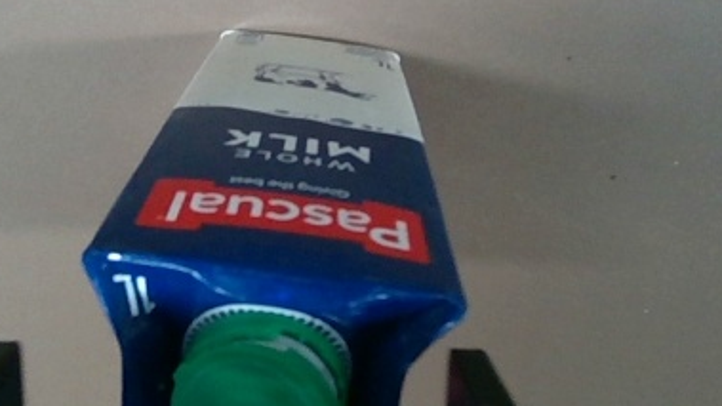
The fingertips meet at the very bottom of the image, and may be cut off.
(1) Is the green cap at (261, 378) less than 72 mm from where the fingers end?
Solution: Yes
